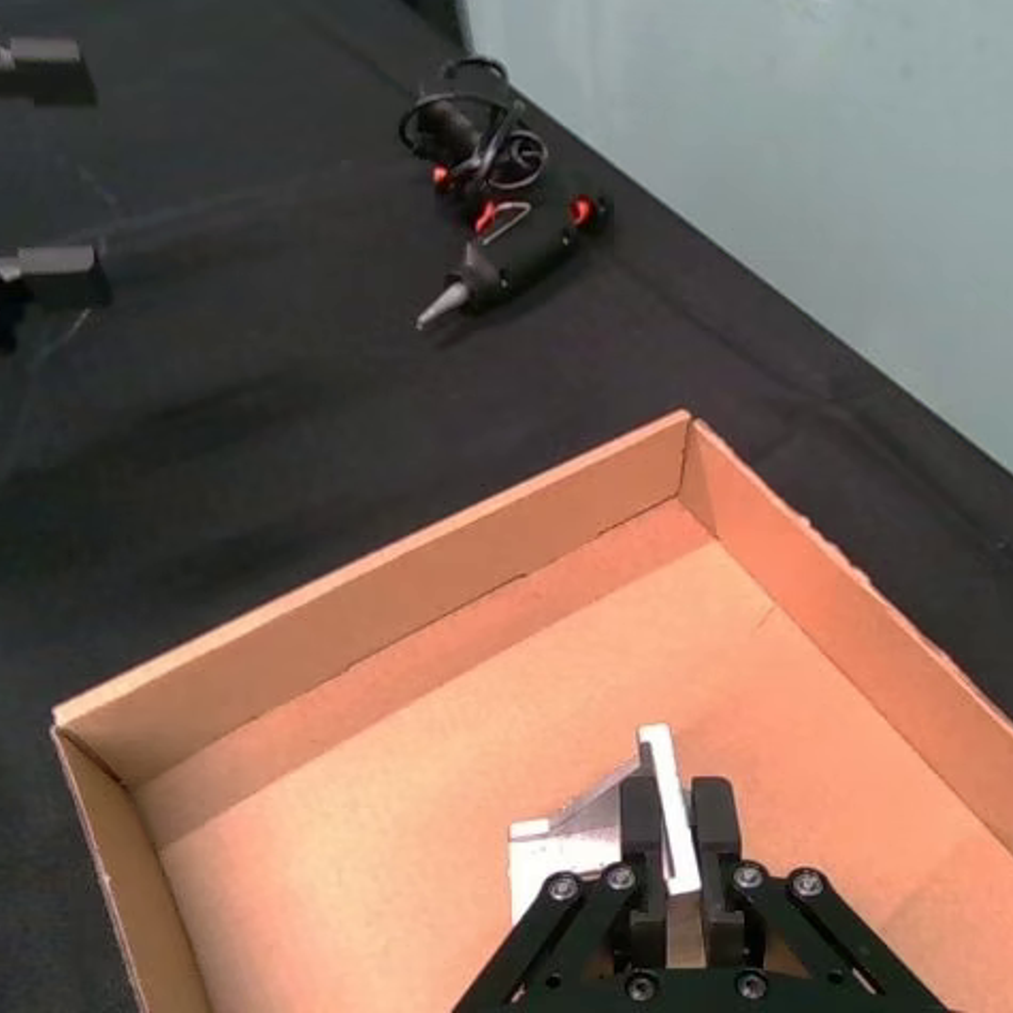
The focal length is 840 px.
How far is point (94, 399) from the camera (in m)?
0.324
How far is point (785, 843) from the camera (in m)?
0.237
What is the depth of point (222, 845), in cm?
22.4
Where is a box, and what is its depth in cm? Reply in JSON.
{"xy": [299, 788], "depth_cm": 23.5}
